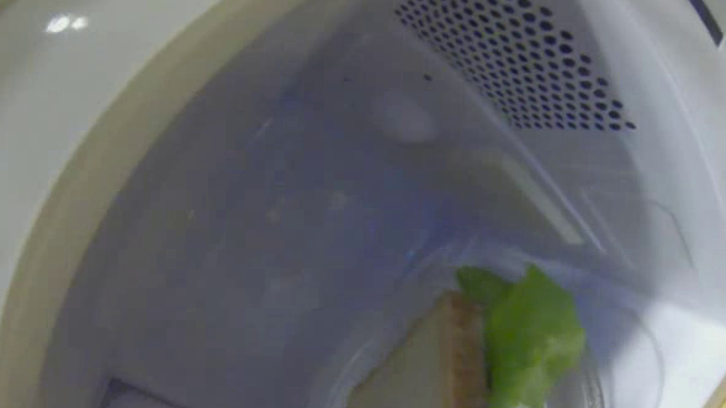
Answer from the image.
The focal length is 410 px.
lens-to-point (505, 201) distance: 7.5 inches
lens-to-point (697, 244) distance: 3.6 inches
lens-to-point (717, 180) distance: 2.7 inches
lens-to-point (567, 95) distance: 3.6 inches
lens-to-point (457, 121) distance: 6.1 inches
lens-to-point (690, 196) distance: 3.1 inches
